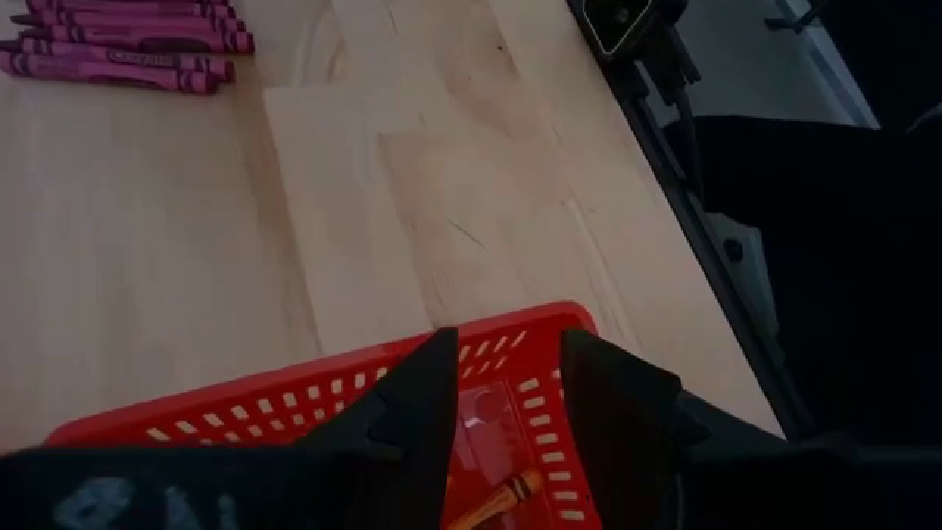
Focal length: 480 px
the red bin near (533, 337) horizontal side vs hand ... Right.
axial distance tip to the red bin near (533, 337) ... 2 in.
